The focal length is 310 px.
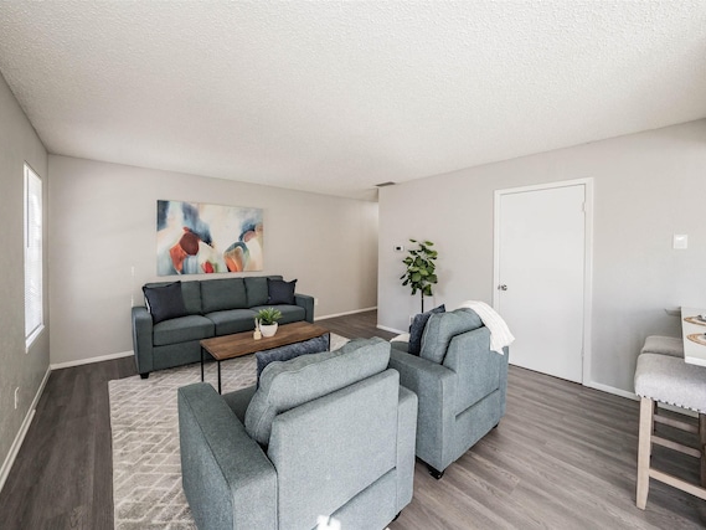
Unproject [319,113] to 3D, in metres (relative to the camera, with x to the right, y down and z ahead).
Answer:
(-0.27, -1.24, 2.53)

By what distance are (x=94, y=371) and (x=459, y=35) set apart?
4.60 m

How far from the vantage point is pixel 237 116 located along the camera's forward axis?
2556 millimetres

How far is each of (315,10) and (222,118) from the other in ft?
4.91

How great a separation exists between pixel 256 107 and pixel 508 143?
8.21 feet

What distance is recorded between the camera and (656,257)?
2877 millimetres

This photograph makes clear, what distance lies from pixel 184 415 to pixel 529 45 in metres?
2.63

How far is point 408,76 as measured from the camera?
1.99 m

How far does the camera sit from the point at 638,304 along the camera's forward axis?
9.75ft

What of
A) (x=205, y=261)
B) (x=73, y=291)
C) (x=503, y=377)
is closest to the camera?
(x=503, y=377)

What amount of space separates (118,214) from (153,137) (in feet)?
4.89

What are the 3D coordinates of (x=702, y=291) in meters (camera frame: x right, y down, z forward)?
(2.97, 0.22, 2.68)

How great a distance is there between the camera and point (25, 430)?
228 centimetres

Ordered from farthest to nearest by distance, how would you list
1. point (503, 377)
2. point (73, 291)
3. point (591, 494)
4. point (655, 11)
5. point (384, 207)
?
point (384, 207), point (73, 291), point (503, 377), point (591, 494), point (655, 11)

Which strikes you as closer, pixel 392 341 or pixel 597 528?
pixel 597 528

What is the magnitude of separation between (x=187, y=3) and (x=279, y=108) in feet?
3.49

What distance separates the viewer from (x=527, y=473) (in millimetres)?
1971

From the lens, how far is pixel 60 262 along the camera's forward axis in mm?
3547

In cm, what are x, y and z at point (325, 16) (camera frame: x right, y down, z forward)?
(-13, -118, 147)

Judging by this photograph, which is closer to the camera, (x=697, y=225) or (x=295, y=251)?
(x=697, y=225)

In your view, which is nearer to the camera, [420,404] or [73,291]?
[420,404]

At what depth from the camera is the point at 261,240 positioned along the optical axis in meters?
5.17

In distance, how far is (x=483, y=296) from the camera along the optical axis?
13.4 ft
